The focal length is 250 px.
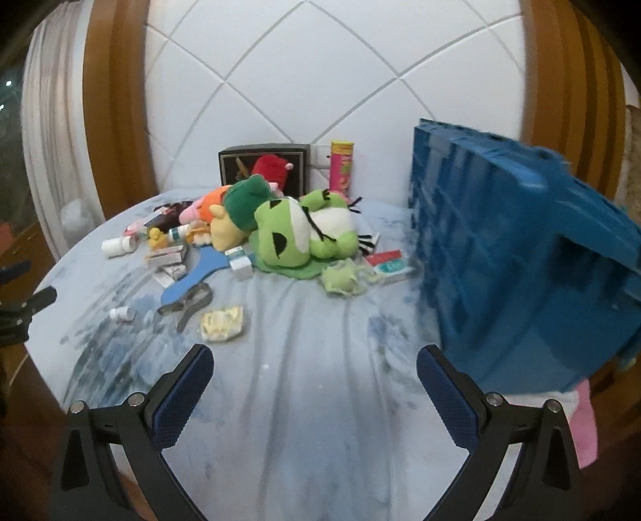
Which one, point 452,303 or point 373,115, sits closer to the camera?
point 452,303

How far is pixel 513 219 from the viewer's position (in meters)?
0.12

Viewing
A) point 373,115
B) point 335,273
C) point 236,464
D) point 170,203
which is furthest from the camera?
point 170,203

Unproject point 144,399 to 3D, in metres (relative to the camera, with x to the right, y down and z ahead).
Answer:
(-0.059, 0.043, 0.062)

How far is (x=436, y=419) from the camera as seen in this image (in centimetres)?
25.0

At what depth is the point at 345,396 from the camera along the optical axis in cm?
28.6

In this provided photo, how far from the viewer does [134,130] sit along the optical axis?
2.316 feet

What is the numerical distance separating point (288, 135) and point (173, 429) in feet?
2.84

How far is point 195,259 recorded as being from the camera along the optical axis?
504 millimetres

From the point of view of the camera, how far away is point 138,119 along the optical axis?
70.4 cm

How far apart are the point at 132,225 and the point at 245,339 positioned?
546 mm

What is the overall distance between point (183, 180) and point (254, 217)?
2.322ft

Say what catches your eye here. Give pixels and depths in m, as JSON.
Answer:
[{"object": "blue crate", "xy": [521, 256], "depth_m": 0.125}, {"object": "green frog plush", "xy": [298, 235], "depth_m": 0.427}]

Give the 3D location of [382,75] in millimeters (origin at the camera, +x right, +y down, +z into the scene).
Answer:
(205, -604, 554)

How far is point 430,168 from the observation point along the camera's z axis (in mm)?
344

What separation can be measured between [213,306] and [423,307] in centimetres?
37.1

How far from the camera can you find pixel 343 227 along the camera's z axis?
1.548ft

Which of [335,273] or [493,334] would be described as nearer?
[493,334]
